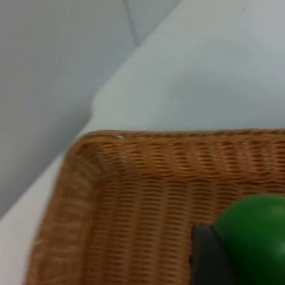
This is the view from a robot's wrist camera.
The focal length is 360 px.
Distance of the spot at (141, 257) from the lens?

353 mm

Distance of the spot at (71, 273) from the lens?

355 mm

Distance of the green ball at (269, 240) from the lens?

111 mm

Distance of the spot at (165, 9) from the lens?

622 mm

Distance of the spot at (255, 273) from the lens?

111 mm

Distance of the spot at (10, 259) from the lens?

400 mm

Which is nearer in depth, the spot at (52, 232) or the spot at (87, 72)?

the spot at (52, 232)

